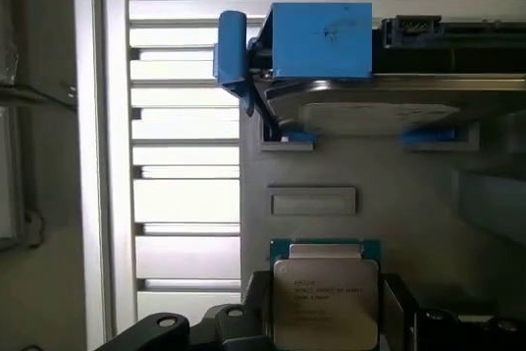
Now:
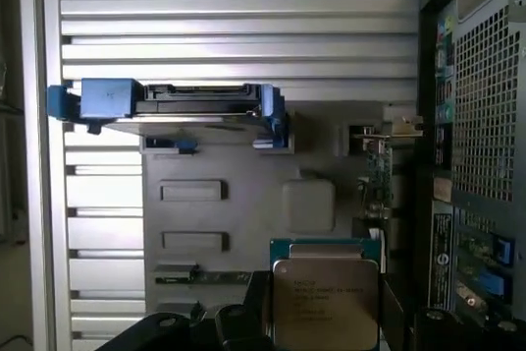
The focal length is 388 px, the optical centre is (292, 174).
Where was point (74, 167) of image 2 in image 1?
[141, 168]
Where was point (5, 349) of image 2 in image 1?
out of view
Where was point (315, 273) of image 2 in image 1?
moved
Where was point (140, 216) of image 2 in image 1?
[235, 234]
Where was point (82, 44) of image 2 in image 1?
[159, 0]
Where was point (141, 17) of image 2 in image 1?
out of view
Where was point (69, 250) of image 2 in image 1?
[136, 279]
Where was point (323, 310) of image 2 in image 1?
moved
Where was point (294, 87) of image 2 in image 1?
hidden
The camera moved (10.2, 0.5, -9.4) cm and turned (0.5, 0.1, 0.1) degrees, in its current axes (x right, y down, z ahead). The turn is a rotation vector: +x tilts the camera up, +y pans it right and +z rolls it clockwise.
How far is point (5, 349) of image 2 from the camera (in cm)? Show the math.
In image 1: out of view, so can't triangulate
Depth ≈ 123.8 cm
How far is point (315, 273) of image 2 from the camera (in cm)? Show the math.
In image 1: it moved, so can't triangulate
Depth ≈ 13.7 cm
